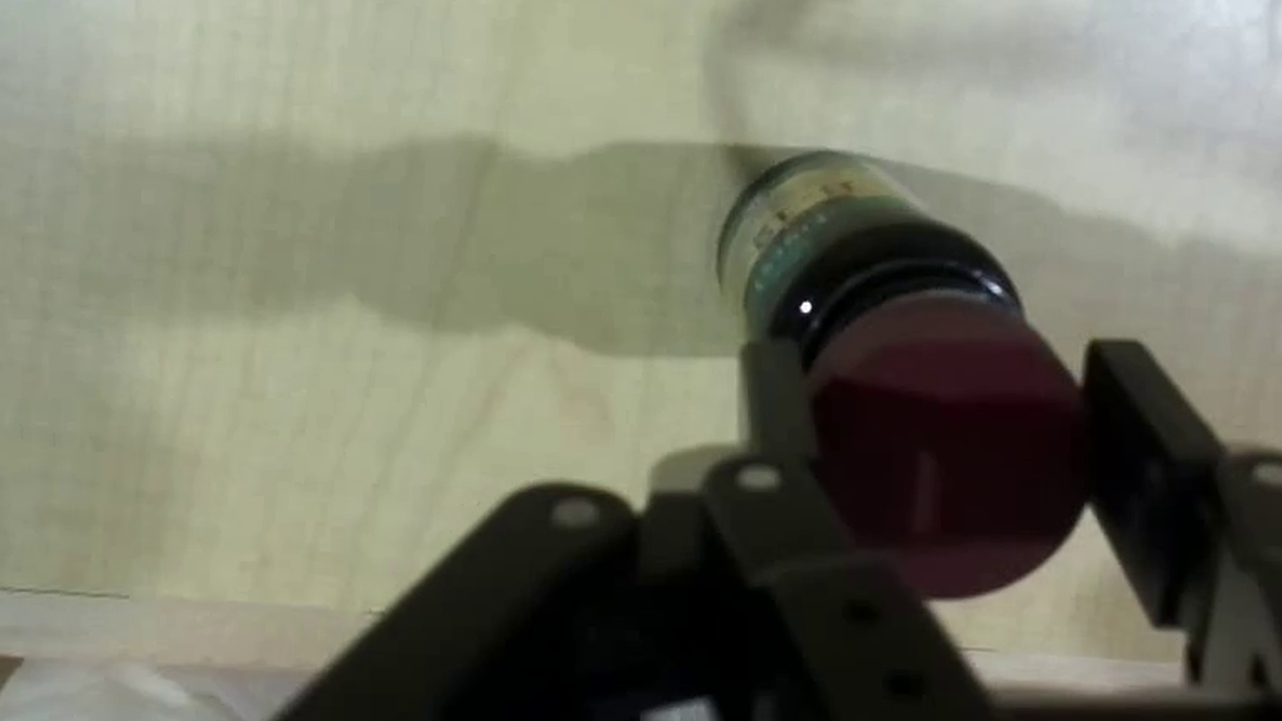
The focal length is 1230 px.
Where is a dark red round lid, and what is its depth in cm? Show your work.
Pixel: (941, 382)
Edge pixels: (933, 295), (968, 595)
Span in pixels = √((968 − 933)² + (595 − 295)²) = 302 px
True span ≈ 4.2 cm
Depth = focal length × true span / span in pixels = 1230 × 4.2 / 302 = 17.1 cm
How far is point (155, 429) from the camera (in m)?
0.27
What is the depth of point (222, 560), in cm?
27.6
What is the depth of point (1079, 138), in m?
0.27
